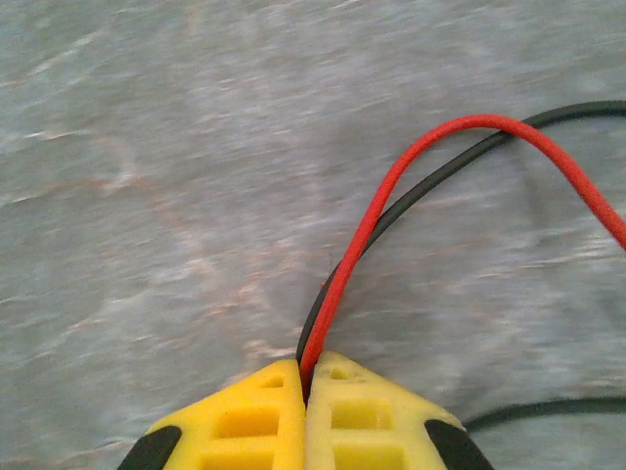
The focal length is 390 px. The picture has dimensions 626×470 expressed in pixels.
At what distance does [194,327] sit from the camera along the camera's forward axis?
10.5cm

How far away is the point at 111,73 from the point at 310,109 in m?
0.068

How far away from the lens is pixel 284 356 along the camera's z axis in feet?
0.327

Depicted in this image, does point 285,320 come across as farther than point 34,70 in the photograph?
No

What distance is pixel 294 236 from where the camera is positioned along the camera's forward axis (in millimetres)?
105

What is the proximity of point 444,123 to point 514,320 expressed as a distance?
0.173 feet

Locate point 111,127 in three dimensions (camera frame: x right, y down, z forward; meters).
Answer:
(-0.062, -0.034, 0.121)

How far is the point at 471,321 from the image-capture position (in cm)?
9.3

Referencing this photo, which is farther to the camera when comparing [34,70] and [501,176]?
[34,70]

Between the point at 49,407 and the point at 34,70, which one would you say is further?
the point at 34,70

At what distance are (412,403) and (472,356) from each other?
3.2 cm

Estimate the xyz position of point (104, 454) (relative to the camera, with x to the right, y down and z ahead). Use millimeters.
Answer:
(-55, 59, 103)

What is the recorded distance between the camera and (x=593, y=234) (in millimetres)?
92

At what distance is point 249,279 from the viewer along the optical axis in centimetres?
10.5

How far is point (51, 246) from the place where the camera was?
0.117 metres

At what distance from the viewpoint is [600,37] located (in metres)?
0.100

